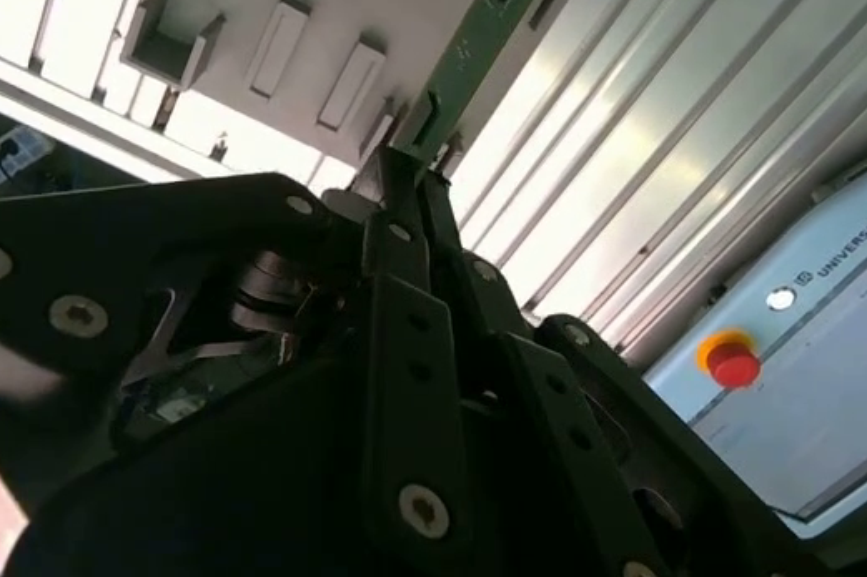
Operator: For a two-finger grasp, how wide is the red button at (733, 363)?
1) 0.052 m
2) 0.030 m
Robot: 2
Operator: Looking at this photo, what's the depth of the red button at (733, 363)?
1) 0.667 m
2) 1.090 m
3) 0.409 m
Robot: 3
